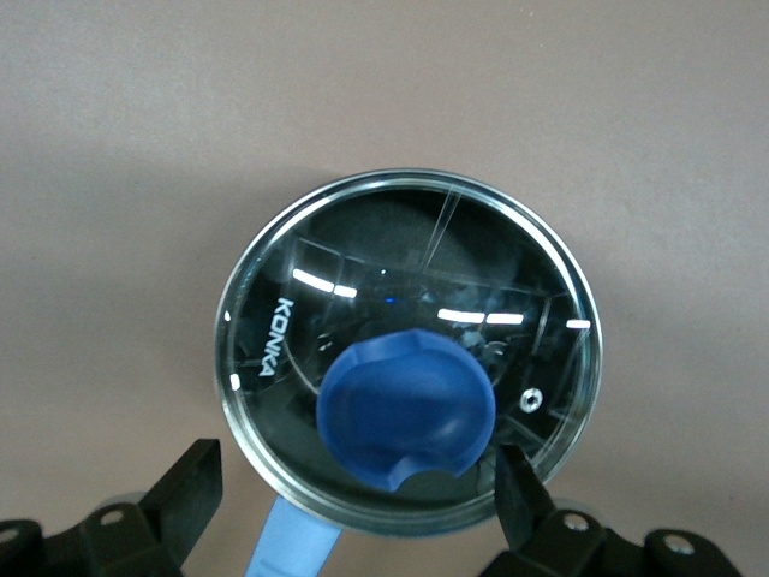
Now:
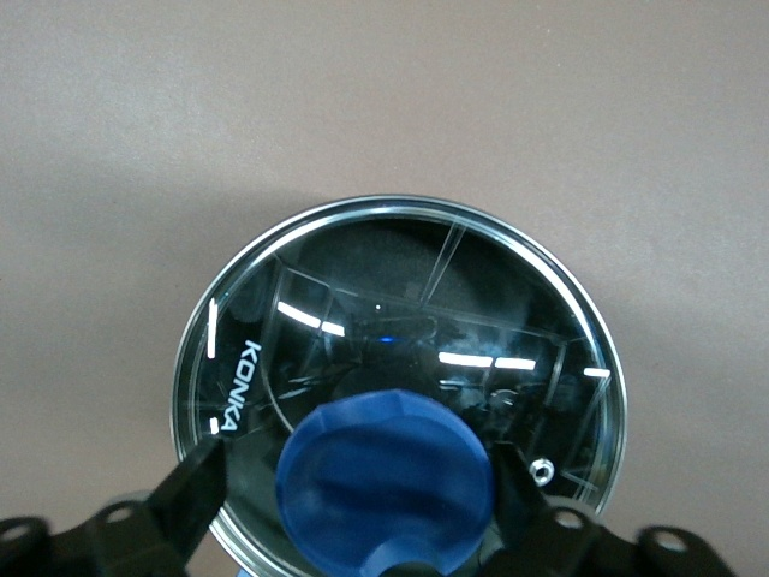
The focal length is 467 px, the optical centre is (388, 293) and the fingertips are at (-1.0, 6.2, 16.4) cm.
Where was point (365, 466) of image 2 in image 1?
[391, 392]
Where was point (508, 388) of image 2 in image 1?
[499, 340]
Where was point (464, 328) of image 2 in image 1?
[459, 289]
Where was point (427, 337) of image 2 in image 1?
[427, 297]
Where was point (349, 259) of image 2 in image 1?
[356, 228]
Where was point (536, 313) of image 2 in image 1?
[524, 271]
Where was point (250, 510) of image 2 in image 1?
[277, 452]
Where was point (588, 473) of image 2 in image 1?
[568, 409]
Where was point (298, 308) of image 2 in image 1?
[313, 274]
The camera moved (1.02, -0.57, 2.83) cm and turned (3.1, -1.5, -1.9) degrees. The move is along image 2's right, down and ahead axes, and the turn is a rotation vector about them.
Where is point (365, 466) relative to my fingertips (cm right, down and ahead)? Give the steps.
Same point in image 1: (391, 392)
Lens distortion: small
Without the rotation = (391, 392) rotated by (-3.1, 1.5, 1.9) degrees = (400, 419)
Shift in y = 419 - 466 = -47 px
Pixels from centre = 419 - 293 = 126 px
Depth = (focal length × move down - pixels from centre × move ahead) / shift = (467 × (-0.57) - 126 × 2.83) / (-47) = (-266.19 - 356.58) / (-47) = -622.77 / (-47) = 13.3 cm
Right of the camera = (x - centre x) × depth / focal length = (365 - 388) × 13.3 / 467 = -0.7 cm
Down from the camera = (y - centre y) × depth / focal length = (466 - 293) × 13.3 / 467 = 4.9 cm
From the fingertips = (right, down, depth) - fingertips = (-0.7, 4.9, 13.3) - (-1.0, 6.2, 16.4) = (0.3, -1.3, -3.1) cm
Between the fingers? maybe
